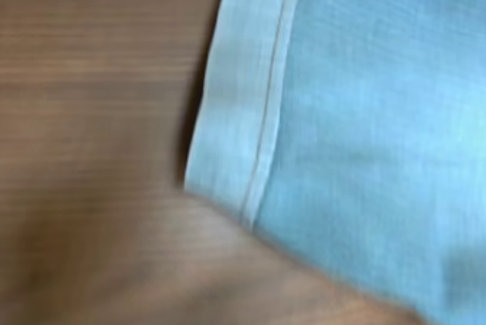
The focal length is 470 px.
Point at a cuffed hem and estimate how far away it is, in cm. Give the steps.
Position in the image: (228, 165)
Edge pixels: (206, 69), (281, 84)
Size in pixels = sqrt((281 - 206)^2 + (84 - 69)^2) = 76 px
Physical size: about 3.8 cm
Depth = focal length * physical size / size in pixels = 470 * 3.8 / 76 = 23.5 cm
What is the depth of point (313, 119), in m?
0.239
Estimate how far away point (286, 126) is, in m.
0.237
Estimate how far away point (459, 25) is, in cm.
25.0
